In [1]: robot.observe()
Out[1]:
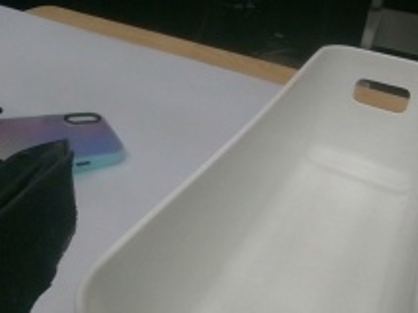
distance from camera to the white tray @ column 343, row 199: 0.32 m
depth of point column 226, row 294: 0.24 m
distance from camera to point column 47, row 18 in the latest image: 0.67 m
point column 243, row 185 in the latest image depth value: 0.24 m
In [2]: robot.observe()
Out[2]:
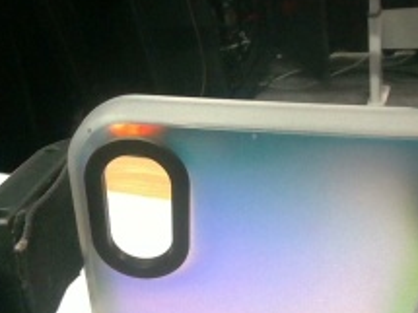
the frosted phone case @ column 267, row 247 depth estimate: 0.08 m
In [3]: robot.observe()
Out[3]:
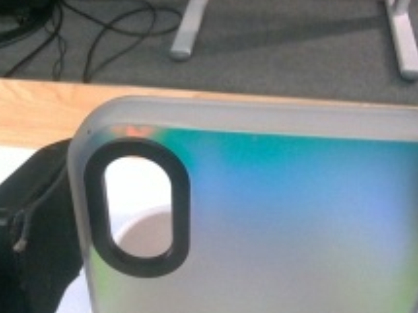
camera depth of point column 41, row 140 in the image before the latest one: 1.54 m
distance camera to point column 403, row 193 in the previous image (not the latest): 0.07 m
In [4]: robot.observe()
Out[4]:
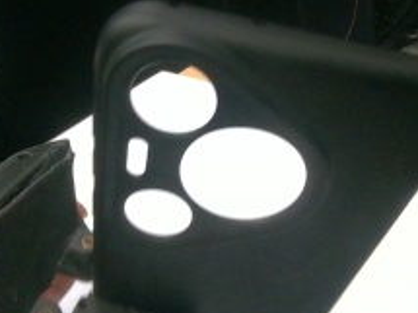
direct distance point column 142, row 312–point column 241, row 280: 0.04 m
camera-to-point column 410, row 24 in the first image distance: 1.55 m
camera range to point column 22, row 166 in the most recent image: 0.08 m
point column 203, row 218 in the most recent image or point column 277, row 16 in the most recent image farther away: point column 277, row 16 in the most recent image
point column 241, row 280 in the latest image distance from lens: 0.13 m
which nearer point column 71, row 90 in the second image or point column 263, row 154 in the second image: point column 263, row 154 in the second image
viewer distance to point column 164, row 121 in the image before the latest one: 0.07 m
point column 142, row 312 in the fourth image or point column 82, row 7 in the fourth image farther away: point column 82, row 7 in the fourth image
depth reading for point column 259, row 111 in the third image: 0.07 m
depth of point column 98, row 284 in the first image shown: 0.14 m
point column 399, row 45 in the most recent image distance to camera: 1.81 m
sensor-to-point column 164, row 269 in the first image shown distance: 0.19 m
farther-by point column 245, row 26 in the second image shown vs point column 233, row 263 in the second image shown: 1.89 m
